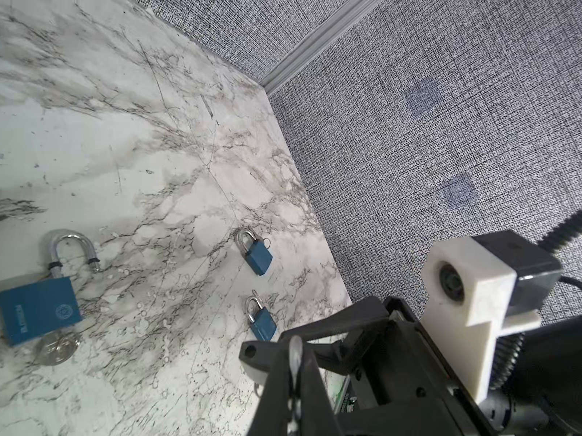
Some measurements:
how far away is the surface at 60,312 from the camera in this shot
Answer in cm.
approximately 17.5 centimeters
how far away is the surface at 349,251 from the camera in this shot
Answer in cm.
approximately 72.0 centimeters
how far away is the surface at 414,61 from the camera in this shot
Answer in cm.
approximately 60.5 centimeters
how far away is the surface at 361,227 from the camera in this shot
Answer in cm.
approximately 69.8 centimeters
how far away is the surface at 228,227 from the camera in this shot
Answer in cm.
approximately 37.5 centimeters
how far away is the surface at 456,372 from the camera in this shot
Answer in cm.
approximately 13.9 centimeters
